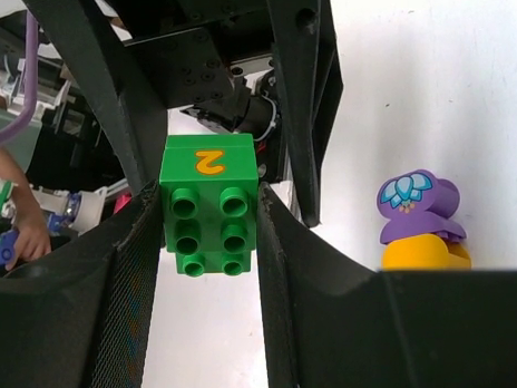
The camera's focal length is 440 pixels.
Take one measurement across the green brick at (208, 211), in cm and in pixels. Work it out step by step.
Real size ≈ 5.0 cm
Endpoints: (208, 135), (208, 272)
Size in the image = 272 - 135 = 137 px
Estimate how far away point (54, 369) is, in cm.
6.2
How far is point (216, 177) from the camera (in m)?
0.138
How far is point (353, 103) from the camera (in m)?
0.531
